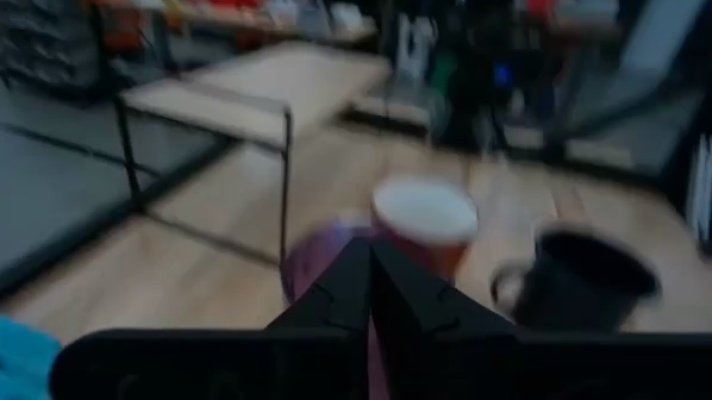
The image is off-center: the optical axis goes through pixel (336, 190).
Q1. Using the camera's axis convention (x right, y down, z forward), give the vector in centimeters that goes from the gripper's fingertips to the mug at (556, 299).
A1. (18.2, 7.6, 22.3)

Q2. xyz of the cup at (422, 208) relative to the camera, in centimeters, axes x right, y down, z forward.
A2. (7.4, 1.6, 33.5)

